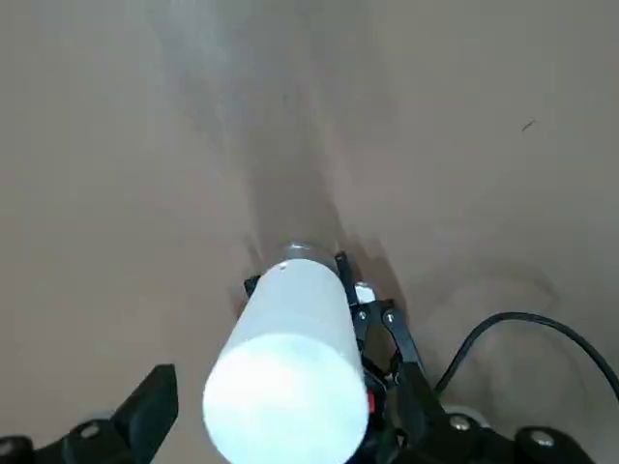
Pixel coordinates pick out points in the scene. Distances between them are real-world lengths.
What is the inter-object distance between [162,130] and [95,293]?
0.485 ft

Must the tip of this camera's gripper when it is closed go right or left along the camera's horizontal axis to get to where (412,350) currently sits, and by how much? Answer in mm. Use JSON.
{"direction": "right", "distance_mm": 87}

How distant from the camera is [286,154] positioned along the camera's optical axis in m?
0.29

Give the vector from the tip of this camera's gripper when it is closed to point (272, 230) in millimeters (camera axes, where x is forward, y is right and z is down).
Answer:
(146, -22, -57)

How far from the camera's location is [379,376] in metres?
0.29

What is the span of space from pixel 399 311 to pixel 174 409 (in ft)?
0.65

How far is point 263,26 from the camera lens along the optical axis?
0.27 metres

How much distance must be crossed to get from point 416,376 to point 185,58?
26.9 cm

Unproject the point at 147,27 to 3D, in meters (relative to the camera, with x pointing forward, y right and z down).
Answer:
(0.275, -0.121, -0.153)

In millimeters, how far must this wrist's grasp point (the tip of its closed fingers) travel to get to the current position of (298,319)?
19

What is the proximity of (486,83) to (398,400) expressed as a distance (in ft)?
0.80

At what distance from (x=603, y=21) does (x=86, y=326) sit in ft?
1.53

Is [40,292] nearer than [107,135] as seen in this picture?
No

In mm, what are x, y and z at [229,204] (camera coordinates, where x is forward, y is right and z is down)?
(298, -64, -23)

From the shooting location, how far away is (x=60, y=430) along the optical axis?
0.34 m

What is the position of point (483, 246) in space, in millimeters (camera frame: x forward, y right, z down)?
(300, 139, 11)

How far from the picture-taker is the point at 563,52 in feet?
0.90

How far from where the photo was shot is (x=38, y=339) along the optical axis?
0.32m

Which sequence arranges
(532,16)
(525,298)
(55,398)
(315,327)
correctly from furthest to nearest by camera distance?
(55,398) → (525,298) → (532,16) → (315,327)

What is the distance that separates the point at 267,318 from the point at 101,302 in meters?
0.22

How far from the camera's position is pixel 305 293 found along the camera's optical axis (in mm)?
199

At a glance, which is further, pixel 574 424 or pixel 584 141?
pixel 574 424

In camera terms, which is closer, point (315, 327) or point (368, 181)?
point (315, 327)

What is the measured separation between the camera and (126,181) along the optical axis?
296 millimetres

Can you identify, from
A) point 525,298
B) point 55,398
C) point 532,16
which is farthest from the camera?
point 55,398

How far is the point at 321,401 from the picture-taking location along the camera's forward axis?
0.14m

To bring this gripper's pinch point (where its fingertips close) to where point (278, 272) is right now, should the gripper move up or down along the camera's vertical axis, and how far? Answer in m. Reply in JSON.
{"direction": "up", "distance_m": 0.029}
